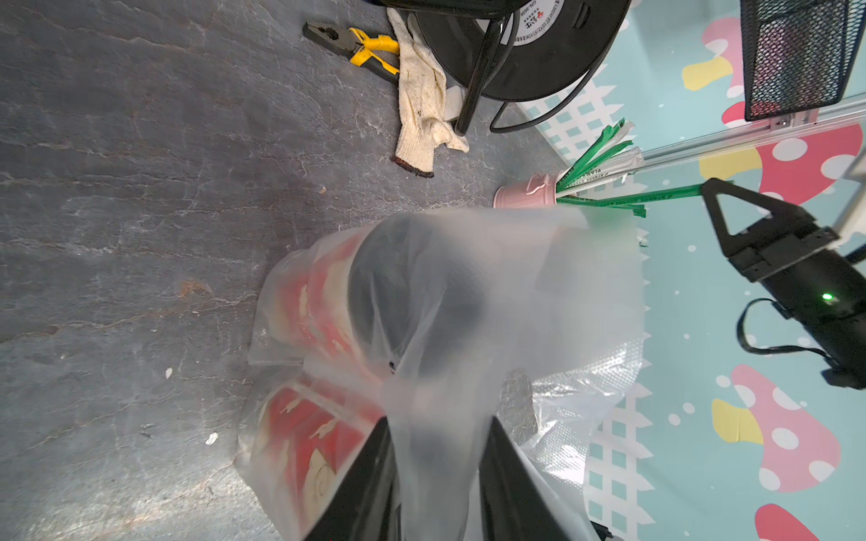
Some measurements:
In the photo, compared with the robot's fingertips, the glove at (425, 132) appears higher.
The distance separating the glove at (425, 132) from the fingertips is 379 mm.
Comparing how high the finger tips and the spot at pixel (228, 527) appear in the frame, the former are higher.
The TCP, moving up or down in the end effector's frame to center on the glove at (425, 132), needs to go 52 mm up.
